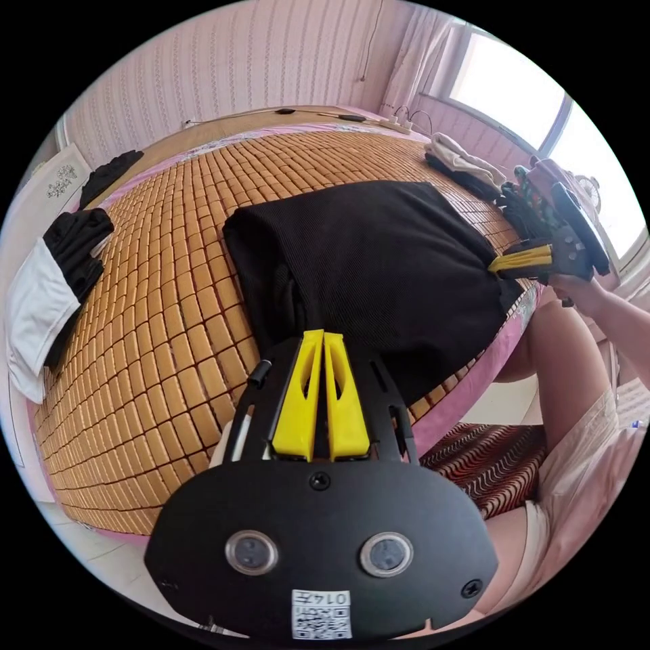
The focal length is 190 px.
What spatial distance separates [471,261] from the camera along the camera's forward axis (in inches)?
9.29

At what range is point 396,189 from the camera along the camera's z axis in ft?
0.868

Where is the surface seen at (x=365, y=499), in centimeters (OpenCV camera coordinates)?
(1.0, 4.7, 4.0)

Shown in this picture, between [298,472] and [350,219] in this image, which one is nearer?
[298,472]

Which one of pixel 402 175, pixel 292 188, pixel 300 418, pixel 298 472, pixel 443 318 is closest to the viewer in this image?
pixel 298 472

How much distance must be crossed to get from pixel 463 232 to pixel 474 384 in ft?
0.810

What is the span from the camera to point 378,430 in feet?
0.210

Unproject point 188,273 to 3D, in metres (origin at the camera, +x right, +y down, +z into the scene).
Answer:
(-0.176, -0.070, 0.195)

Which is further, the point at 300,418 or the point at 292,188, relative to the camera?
the point at 292,188

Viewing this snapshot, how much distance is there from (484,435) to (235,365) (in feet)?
1.897

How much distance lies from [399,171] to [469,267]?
13.70 inches

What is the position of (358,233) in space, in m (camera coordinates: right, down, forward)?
(0.037, -0.117, 0.216)

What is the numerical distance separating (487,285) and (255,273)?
0.321 meters

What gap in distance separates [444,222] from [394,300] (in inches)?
8.30

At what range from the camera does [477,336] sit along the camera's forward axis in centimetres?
19.4

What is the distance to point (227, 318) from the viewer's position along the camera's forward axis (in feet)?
0.599

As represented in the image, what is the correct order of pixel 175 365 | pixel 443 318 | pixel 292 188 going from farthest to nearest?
pixel 292 188
pixel 443 318
pixel 175 365

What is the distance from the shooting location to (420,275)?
8.12 inches

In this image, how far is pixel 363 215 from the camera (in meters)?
0.226

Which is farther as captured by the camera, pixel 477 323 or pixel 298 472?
pixel 477 323

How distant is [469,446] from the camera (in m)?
0.337

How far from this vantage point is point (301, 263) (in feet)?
0.611

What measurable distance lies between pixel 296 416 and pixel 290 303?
120 mm
